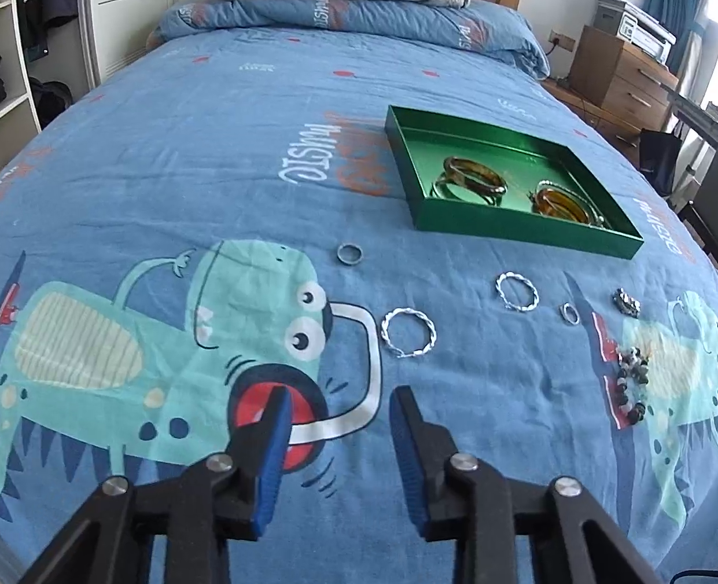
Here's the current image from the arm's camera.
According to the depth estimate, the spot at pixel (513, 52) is 111.0 cm from the camera.
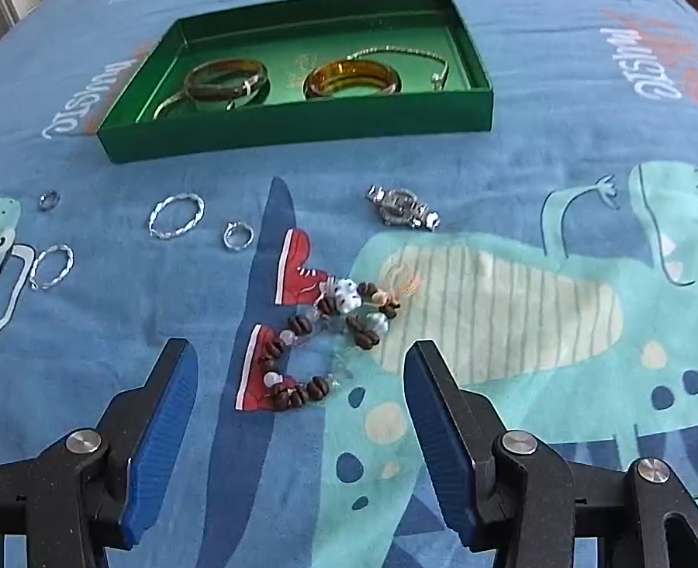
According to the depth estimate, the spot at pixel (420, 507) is 19.0 cm from the camera.
